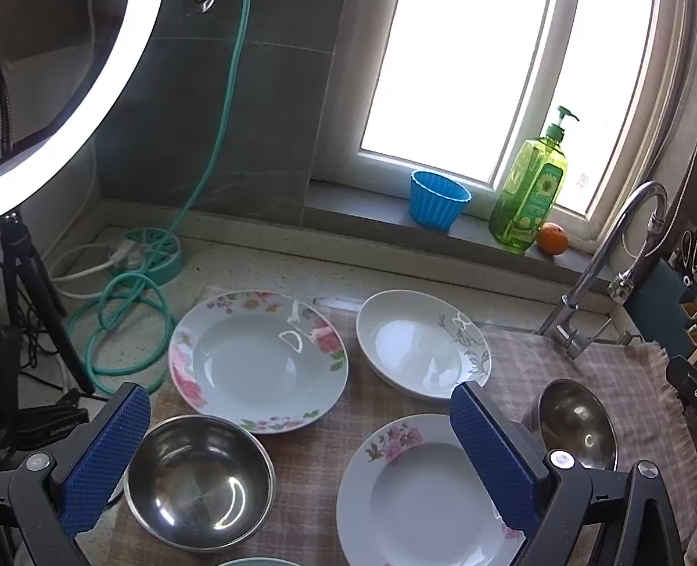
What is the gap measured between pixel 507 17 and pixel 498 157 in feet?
0.929

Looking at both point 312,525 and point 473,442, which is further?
point 312,525

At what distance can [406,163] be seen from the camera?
628 mm

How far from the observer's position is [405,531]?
25.2 centimetres

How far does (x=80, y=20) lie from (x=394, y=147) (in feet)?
1.844

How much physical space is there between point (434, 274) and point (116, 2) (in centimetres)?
57.7

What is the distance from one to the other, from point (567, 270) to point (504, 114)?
0.331 metres

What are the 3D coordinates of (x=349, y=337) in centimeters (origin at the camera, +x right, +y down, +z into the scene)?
(0.2, 6.5, 42.4)

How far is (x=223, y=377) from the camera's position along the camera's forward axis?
32.5cm

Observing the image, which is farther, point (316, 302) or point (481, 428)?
point (316, 302)

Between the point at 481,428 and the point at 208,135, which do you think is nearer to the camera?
the point at 481,428

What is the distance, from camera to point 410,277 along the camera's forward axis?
0.605m

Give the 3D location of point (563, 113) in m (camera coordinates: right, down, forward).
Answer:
(0.382, -0.286, 0.486)

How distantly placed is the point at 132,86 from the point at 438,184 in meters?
0.529

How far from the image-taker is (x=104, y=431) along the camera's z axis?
0.229ft

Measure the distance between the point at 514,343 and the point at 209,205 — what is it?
0.514 metres

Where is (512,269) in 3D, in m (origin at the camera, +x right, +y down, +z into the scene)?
(0.309, -0.025, 0.620)

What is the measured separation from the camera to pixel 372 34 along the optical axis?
0.469 m

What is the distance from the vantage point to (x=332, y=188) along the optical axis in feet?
1.988

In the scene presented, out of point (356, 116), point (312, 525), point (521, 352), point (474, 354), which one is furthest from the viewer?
point (356, 116)

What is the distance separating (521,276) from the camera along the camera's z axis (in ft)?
2.042

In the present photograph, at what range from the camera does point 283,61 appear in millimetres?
394

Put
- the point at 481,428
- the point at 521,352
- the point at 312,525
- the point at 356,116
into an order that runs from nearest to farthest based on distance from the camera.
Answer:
the point at 481,428 < the point at 312,525 < the point at 521,352 < the point at 356,116
